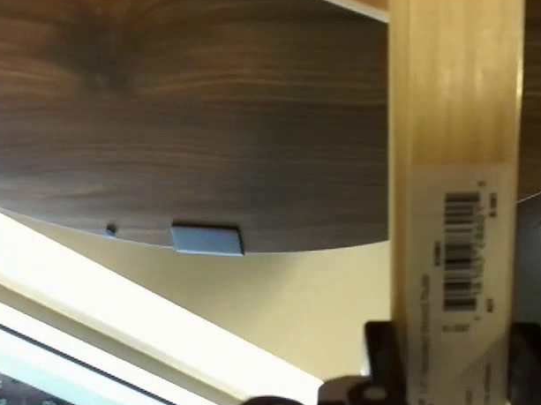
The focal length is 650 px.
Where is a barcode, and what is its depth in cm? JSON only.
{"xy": [463, 202], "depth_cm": 15.4}
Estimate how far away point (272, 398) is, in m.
0.120
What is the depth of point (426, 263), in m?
0.157
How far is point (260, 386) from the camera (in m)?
1.002
